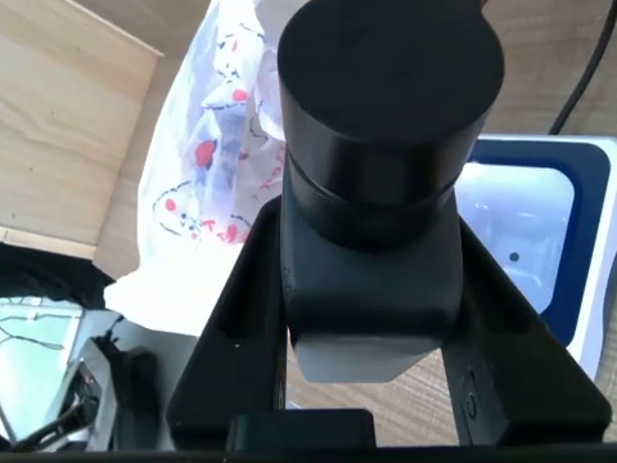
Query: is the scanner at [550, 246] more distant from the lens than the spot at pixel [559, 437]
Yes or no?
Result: yes
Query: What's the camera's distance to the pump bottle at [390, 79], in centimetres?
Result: Close to 5.5 cm.
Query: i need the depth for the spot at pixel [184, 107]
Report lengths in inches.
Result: Around 13.5 in.
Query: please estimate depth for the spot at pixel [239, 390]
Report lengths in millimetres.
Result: The spot at pixel [239, 390] sits about 72 mm away.
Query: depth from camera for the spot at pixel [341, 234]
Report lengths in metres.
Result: The camera is 0.076 m from the spot at pixel [341, 234].
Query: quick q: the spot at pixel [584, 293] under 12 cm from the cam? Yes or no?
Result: no
